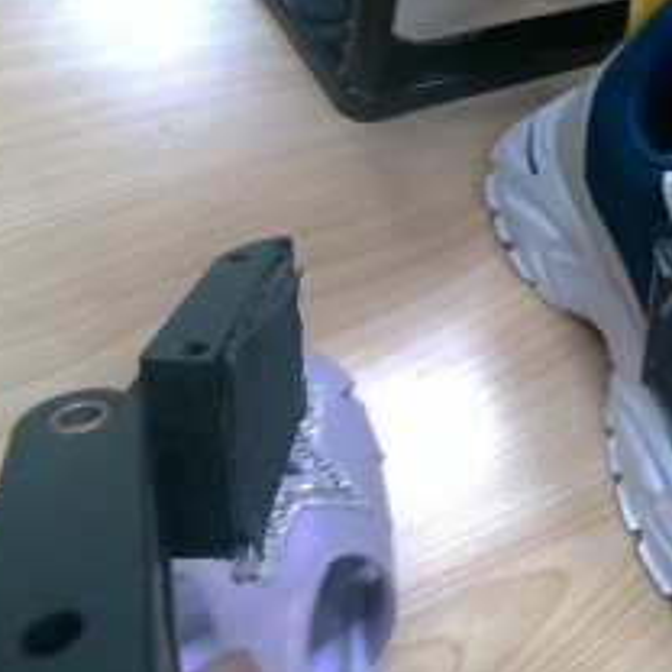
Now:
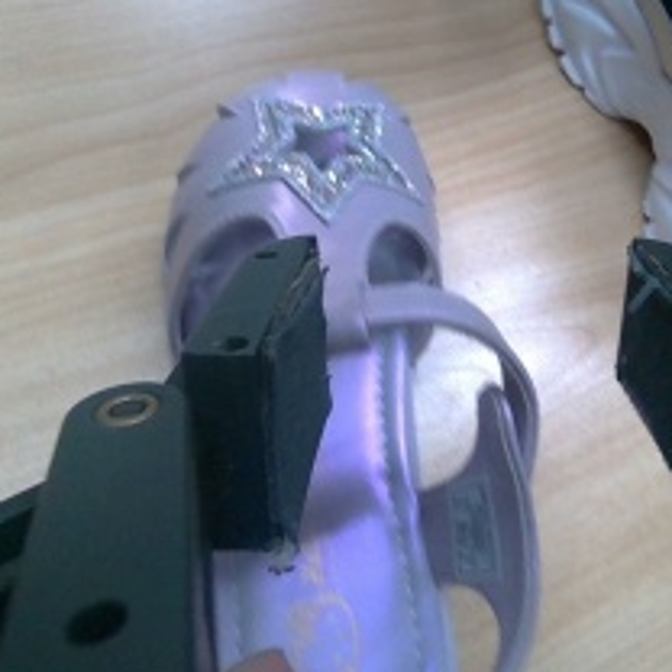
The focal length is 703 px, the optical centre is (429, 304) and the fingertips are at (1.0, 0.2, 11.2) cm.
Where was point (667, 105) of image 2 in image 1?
[616, 311]
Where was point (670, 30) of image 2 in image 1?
[612, 246]
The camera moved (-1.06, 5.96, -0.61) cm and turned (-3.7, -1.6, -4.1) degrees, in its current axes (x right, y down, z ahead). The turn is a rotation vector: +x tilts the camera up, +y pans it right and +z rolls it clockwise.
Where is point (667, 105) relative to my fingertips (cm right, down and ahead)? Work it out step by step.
Same point in image 1: (616, 311)
Lens distortion: small
Without the rotation = (616, 311) rotated by (3.7, 1.6, 4.1) degrees = (638, 280)
Disparity in y = 280 - 105 = 175 px
Pixels from centre = 280 - 304 = -24 px
Depth = (focal length * move down - pixels from centre * move ahead) / disparity = (703 * 5.96 - (-24) * (-0.61)) / 175 = (4189.88 - 14.64) / 175 = 4175.24 / 175 = 23.9 cm
Right of the camera = (x - centre x) * depth / focal length = (667 - 429) * 23.9 / 703 = 8.1 cm
Down from the camera = (y - centre y) * depth / focal length = (105 - 304) * 23.9 / 703 = -6.8 cm
From the fingertips = (right, down, depth) - fingertips = (8.1, -6.8, 23.9) - (1.0, 0.2, 11.2) = (7.1, -7.0, 12.7) cm
Between the fingers? no
